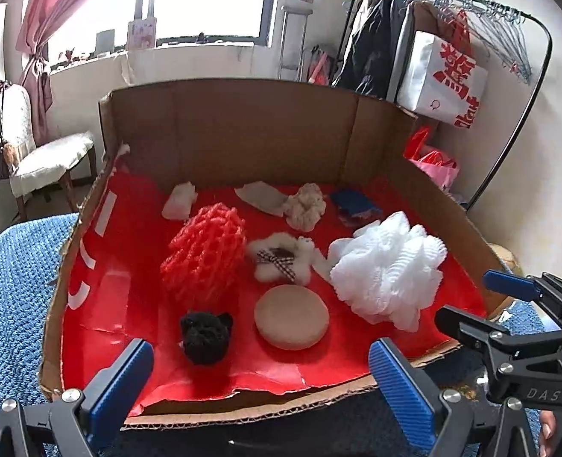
Could you check if the surface at column 229, row 131 is closer to the camera than 200 mm?
[1] Yes
[2] No
Answer:
2
The small white foam scrap seen at column 179, row 202 is how far from the camera?
[1] 780 mm
[2] 267 mm
[3] 156 mm
[4] 456 mm
Answer:
2
how much farther is the checked bow seen at column 282, row 259 compared to the round tan sponge puff seen at column 291, row 322
[1] 41 mm
[2] 21 mm
Answer:
1
In this image, is the surface at column 274, row 142 over 170 mm away from the camera?
[1] No
[2] Yes
Answer:
2
Looking at this photo, what's the depth of the small black fuzzy pompom seen at column 206, row 337?
[1] 139 mm
[2] 225 mm
Answer:
1
Can you tell how far the surface at column 119, row 111 is from the camera?
[1] 86 mm
[2] 138 mm
[3] 223 mm
Answer:
3
When you look at this photo, can you tell me which of the two, the surface at column 165, row 365 or the surface at column 193, row 306, is positioned farther away from the camera that took it?
[1] the surface at column 165, row 365
[2] the surface at column 193, row 306
Answer:
2
Ranking the surface at column 323, row 107 and the surface at column 296, row 175 by distance from the camera, which comes out farther?
[1] the surface at column 296, row 175
[2] the surface at column 323, row 107
Answer:
1
